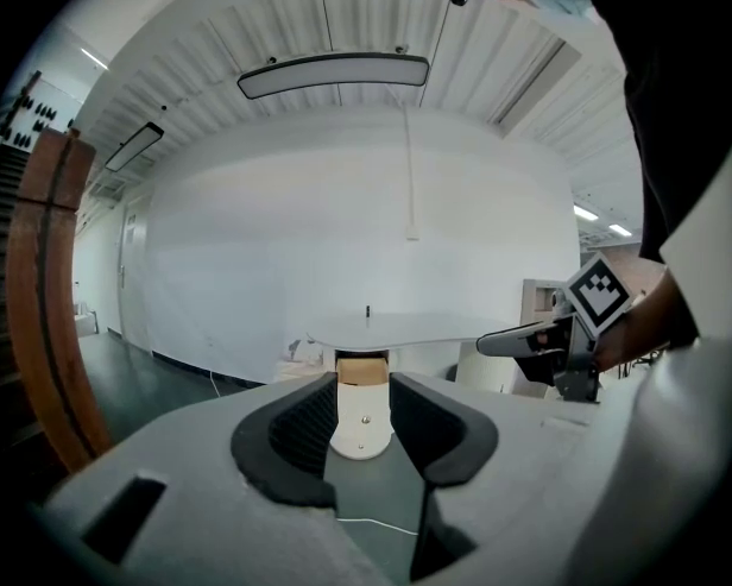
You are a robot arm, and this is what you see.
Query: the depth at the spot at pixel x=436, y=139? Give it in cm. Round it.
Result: 119 centimeters
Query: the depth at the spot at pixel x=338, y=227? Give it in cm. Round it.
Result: 125 centimeters
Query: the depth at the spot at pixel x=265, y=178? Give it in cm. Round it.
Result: 124 centimeters
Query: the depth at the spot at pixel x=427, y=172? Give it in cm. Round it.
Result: 121 centimeters
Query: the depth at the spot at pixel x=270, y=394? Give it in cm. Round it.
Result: 8 centimeters
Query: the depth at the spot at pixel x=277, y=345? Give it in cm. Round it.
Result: 132 centimeters
